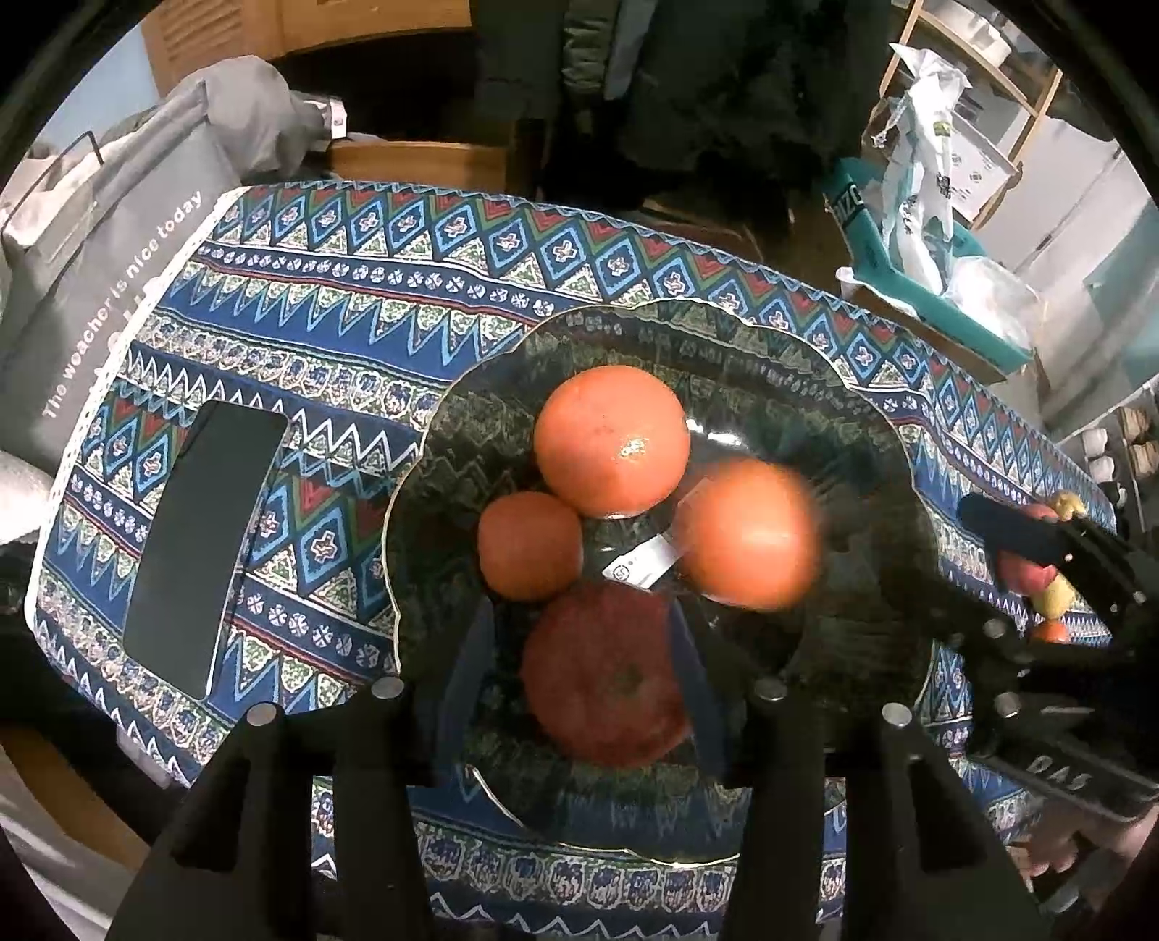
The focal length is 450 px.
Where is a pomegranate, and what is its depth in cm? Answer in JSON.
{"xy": [604, 677], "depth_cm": 13.4}
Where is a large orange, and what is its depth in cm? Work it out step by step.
Pixel: (611, 440)
Opposite edges: (533, 441), (689, 441)
Size in pixels = 689 - 533 = 156 px
Real size ≈ 6.4 cm
Distance from the camera = focal length × real size / size in pixels = 450 × 6.4 / 156 = 18.5 cm
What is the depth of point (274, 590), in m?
0.177
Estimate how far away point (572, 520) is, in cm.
17.5
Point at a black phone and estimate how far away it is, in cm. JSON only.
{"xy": [203, 540], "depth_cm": 16.8}
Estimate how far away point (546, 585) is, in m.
0.165
